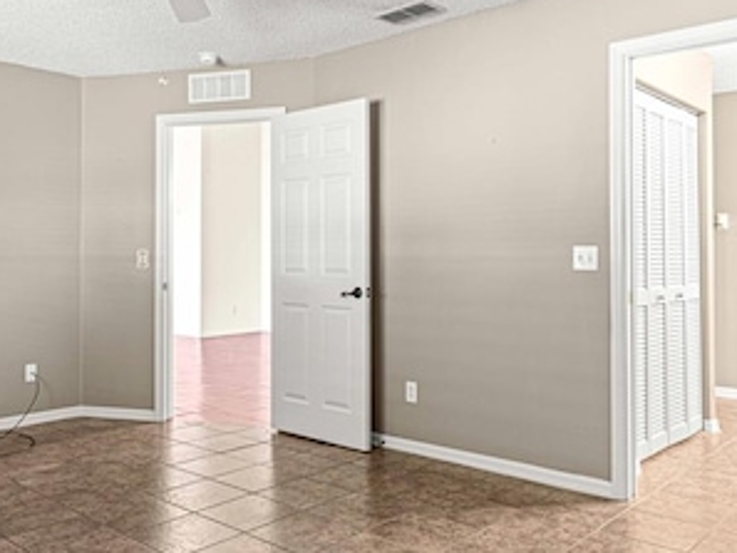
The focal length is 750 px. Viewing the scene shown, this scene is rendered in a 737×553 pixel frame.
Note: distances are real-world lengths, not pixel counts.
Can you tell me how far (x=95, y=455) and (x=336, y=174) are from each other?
221cm

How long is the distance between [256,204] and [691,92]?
286 inches

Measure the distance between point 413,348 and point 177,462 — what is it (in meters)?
1.51

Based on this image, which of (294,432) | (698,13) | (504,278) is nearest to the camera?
(698,13)

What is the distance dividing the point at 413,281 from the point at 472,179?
0.70 m

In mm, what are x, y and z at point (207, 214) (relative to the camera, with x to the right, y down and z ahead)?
(-2297, -880, 10519)

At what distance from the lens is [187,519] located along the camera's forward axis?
10.9 feet

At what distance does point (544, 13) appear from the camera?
388cm

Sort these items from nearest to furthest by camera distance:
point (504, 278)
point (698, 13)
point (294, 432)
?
1. point (698, 13)
2. point (504, 278)
3. point (294, 432)

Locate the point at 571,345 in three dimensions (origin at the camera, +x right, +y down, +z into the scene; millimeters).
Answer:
(1001, 342, 3820)

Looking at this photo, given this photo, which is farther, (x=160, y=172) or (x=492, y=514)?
(x=160, y=172)

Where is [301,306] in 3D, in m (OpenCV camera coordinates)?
(-0.44, 0.19, 4.87)

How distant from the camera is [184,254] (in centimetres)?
1058

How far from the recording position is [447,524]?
3.33 meters

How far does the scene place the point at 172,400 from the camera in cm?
545

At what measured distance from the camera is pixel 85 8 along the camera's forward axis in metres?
3.87

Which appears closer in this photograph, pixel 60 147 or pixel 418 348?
pixel 418 348

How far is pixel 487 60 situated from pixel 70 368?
3.57 m

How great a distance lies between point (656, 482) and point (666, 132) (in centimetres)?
205

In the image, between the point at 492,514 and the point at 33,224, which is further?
the point at 33,224

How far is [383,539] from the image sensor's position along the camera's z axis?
3134 millimetres

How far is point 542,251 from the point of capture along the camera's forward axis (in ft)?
12.9

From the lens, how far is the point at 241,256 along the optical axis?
36.0 ft
